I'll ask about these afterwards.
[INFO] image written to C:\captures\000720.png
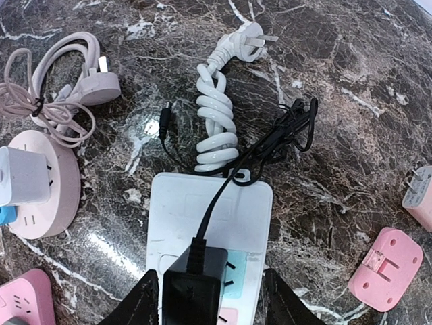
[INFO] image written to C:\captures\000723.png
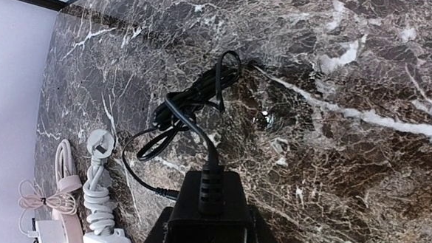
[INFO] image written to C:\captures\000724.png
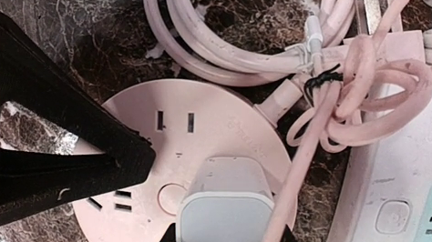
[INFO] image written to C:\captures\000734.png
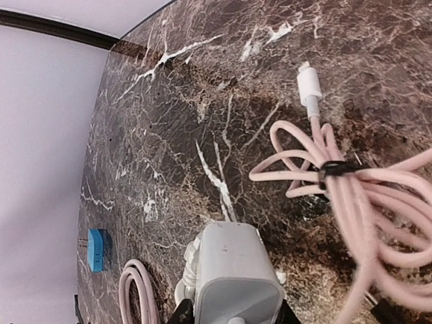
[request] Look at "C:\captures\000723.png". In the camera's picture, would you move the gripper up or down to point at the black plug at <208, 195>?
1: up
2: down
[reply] 1: up
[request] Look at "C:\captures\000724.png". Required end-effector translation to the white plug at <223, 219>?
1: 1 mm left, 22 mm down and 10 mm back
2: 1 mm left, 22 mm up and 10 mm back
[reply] 2: 1 mm left, 22 mm up and 10 mm back
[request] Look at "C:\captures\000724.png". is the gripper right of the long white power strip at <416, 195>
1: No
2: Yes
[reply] 1: No
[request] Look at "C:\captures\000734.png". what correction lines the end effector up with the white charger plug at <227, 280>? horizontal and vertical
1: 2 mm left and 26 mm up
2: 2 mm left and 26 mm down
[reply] 1: 2 mm left and 26 mm up
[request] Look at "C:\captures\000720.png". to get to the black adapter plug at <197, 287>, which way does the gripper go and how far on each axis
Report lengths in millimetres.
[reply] 6 mm left, 1 mm down and 4 mm back
